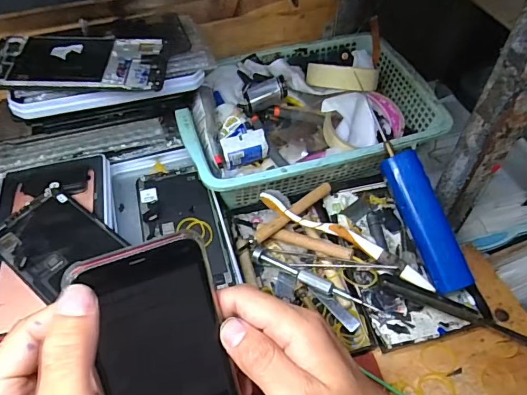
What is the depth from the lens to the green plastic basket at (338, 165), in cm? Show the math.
Opposite edges: (186, 149), (432, 88)
True size across the line of sight ≈ 29.1 cm
Size in the image = √((432 − 186)² + (149 − 88)²) = 253 px
Focal length ≈ 420 px
Distance = focal length × true size ÷ size in the image = 420 × 29.1 ÷ 253 = 48.3 cm
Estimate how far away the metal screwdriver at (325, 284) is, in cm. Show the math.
Opposite edges: (252, 248), (382, 313)
True size across the line of sight ≈ 13.4 cm
Size in the image = √((382 − 252)² + (313 − 248)²) = 145 px
Distance = focal length × true size ÷ size in the image = 420 × 13.4 ÷ 145 = 38.8 cm
